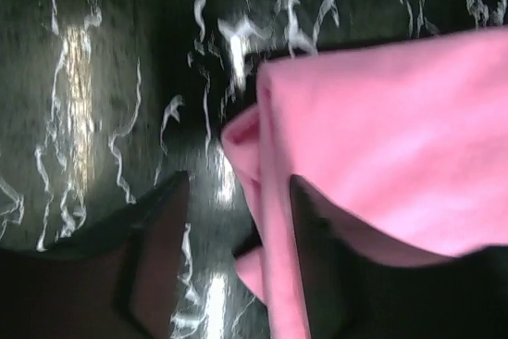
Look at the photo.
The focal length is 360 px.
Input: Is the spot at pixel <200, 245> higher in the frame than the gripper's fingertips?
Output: no
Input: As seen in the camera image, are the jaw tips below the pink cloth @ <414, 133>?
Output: yes
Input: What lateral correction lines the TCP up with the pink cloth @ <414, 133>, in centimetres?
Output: 8.5 cm right
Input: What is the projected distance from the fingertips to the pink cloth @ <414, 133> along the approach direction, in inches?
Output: roughly 1.4 in
